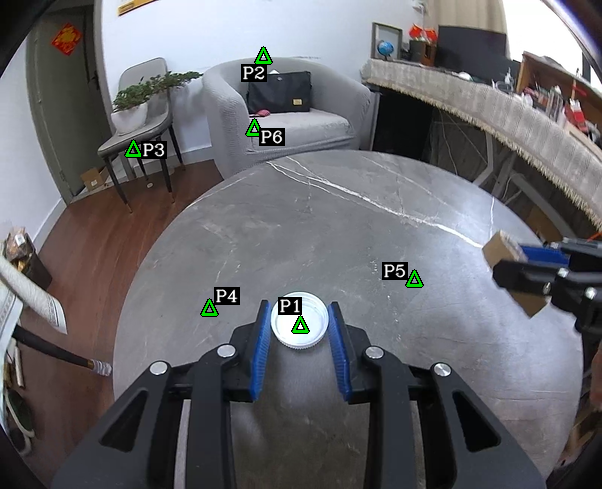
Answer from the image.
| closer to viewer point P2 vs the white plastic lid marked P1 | white plastic lid marked P1 |
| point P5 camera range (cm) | 16 |
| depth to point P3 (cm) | 112 |
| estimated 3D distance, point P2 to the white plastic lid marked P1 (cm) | 153 |
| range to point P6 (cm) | 83 |
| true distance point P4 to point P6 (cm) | 87 |
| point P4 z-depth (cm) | 15 |
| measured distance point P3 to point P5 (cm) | 166 |
